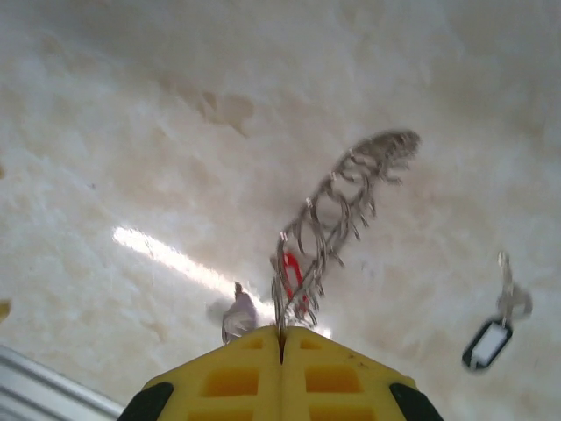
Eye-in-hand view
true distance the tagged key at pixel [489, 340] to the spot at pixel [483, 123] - 7 inches
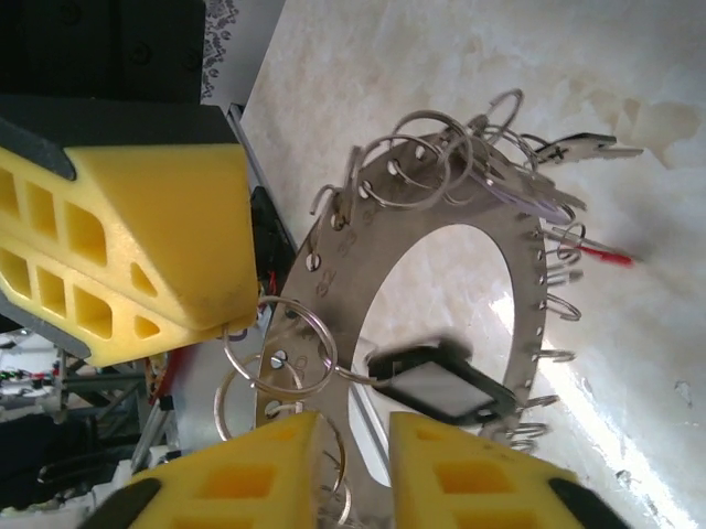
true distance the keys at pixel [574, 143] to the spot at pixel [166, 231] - 10 inches
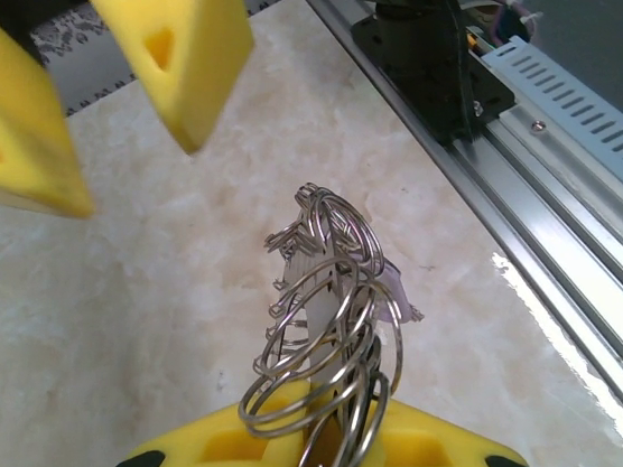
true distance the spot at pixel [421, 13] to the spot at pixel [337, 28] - 7 inches
